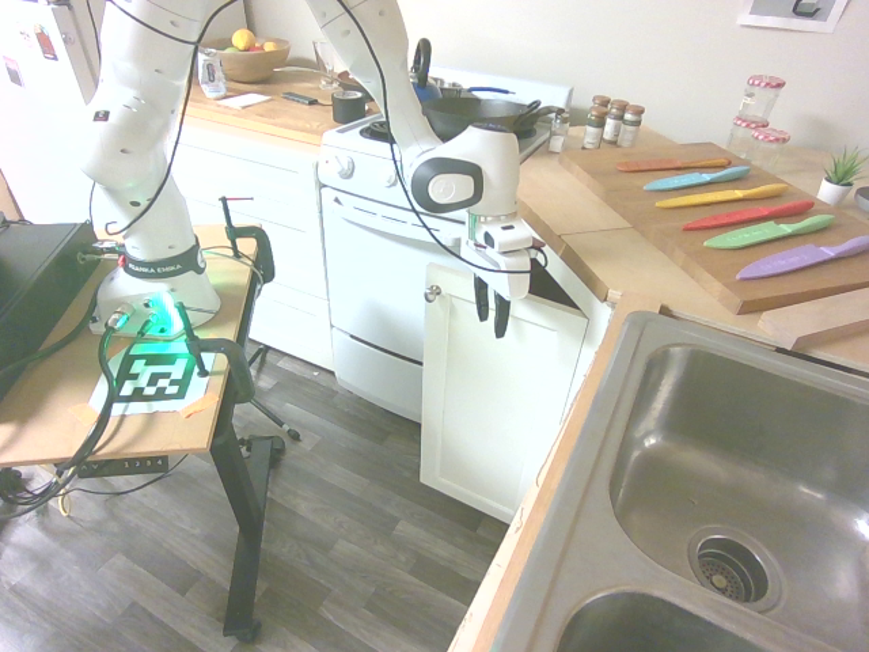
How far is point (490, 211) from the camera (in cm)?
83.7
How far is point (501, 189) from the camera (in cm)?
82.2
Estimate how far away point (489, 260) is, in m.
0.890
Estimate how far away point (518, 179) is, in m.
0.834
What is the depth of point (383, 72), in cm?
73.8
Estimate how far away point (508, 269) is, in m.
0.823
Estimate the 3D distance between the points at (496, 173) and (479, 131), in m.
0.065
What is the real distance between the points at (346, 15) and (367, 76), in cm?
8.5
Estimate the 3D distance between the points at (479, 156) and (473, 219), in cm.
10.1
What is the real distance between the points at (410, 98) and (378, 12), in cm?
17.5
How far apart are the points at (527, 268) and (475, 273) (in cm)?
15.5
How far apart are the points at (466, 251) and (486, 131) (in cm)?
24.2
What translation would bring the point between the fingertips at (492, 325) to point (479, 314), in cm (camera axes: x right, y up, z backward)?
-2.1, 2.0, -1.6
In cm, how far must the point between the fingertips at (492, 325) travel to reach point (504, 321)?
4.9
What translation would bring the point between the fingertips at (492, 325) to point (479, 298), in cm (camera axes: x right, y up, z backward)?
-2.2, 5.0, -0.1
